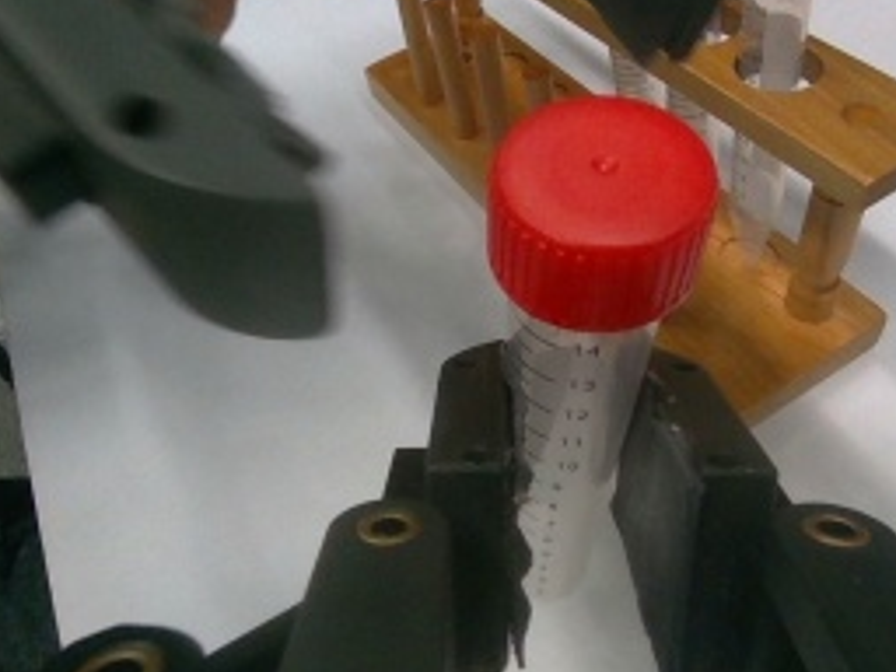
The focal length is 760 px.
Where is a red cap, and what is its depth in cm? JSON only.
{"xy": [603, 187], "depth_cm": 5.4}
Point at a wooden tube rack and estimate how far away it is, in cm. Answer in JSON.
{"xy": [775, 327], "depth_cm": 23.7}
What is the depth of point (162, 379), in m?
0.275
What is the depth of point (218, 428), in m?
0.259
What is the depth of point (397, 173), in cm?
32.9
